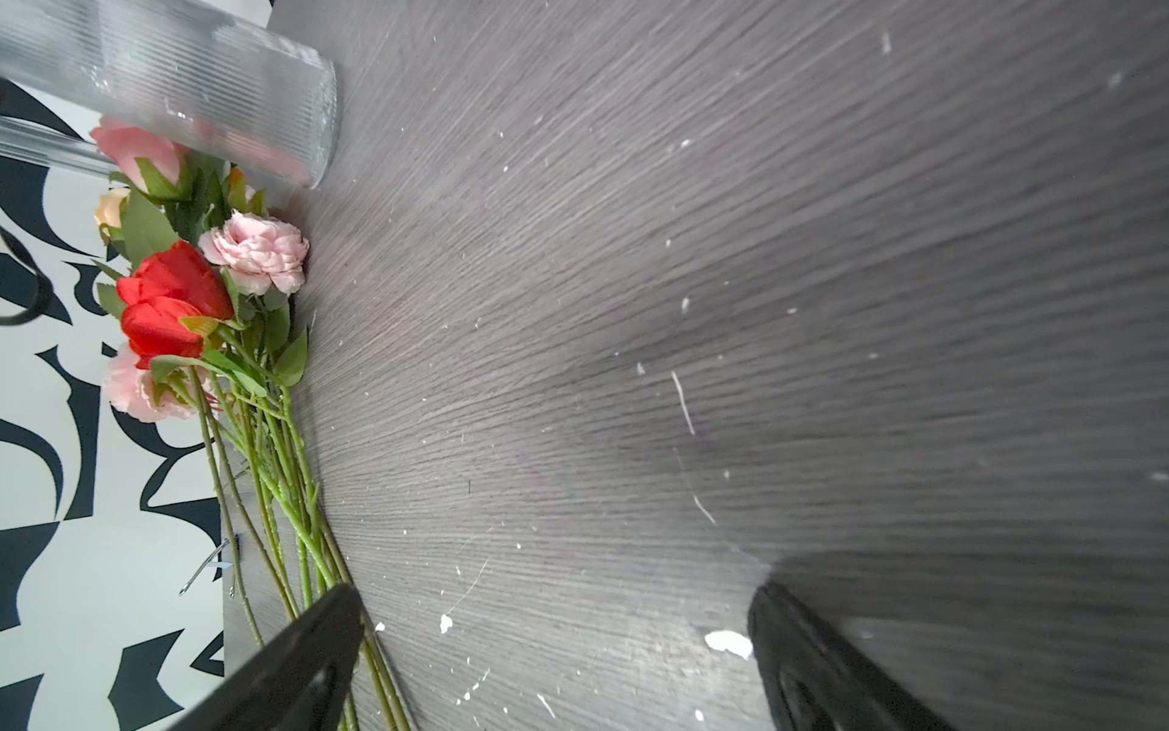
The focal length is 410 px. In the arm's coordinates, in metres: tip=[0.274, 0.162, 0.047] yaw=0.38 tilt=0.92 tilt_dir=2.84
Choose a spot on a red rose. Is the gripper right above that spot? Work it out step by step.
Red rose: pixel (172, 287)
Spot straight below the gripper: (643, 560)
Error right in the image ≈ -0.306 m
Error up in the image ≈ 0.113 m
Image right, in the arm's axes = (cos(yaw), sin(yaw)) = (cos(0.38), sin(0.38)) = (0.929, 0.371)
Image up, in the arm's axes = (-sin(yaw), cos(yaw)) = (-0.371, 0.929)
Move = error right × image right + error up × image up = -0.306 × (0.929, 0.371) + 0.113 × (-0.371, 0.929) = (-0.326, -0.009) m
New position = tip + move = (0.274, 0.162) + (-0.326, -0.009) = (-0.052, 0.153) m
Length of the move = √((-0.326)² + (-0.009)²) = 0.326 m
Lined up (within 0.02 m)? 0.326 ≥ 0.02, so no
